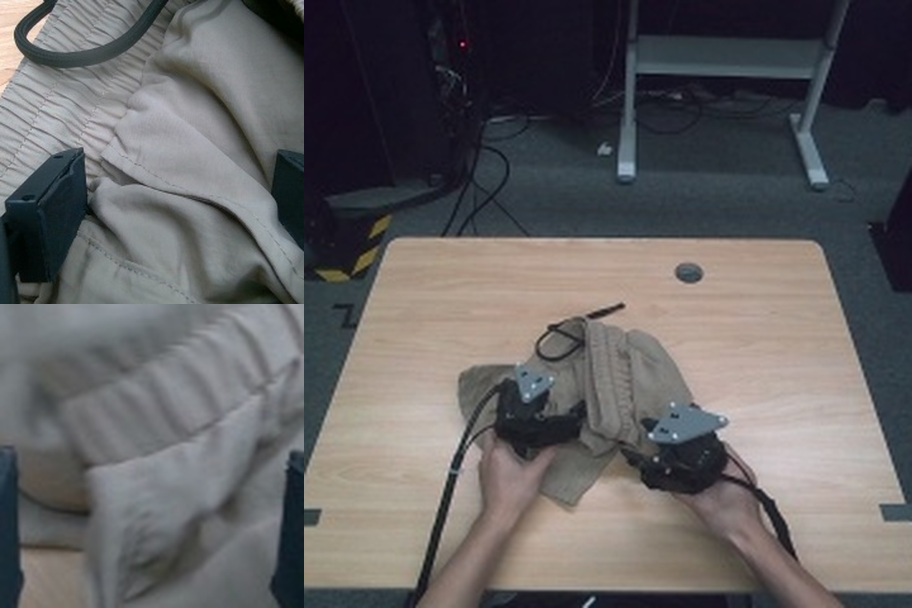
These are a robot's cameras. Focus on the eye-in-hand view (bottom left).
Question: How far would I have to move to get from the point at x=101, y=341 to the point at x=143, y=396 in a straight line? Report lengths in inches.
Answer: ~0.7 in

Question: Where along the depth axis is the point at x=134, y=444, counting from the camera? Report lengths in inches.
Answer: Estimated at 6.0 in.

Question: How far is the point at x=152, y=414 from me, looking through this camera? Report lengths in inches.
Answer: It's roughly 6.1 in from the lens.

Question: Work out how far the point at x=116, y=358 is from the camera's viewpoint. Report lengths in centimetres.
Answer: Around 14.9 cm.

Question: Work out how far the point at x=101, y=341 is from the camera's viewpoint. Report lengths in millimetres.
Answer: 145 mm.

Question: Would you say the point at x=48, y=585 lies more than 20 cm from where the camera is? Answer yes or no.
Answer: no

